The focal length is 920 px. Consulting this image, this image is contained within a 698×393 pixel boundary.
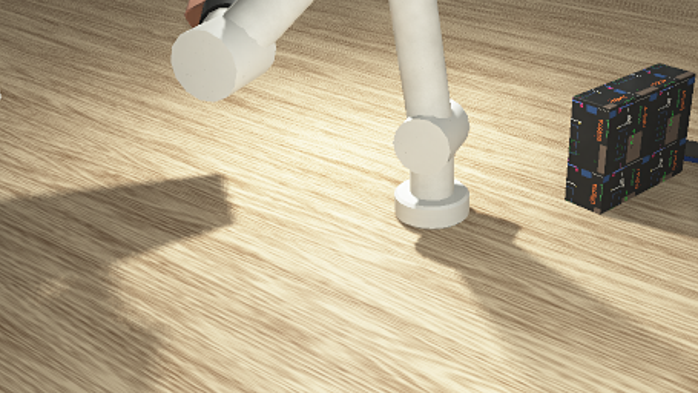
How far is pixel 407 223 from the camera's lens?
124.7 cm

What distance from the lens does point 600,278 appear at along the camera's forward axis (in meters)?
1.11

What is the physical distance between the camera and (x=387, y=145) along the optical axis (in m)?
1.50

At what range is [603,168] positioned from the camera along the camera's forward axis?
1.22m

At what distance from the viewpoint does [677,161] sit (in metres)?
1.35

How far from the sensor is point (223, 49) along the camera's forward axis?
37.77 inches

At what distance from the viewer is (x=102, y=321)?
107.7cm
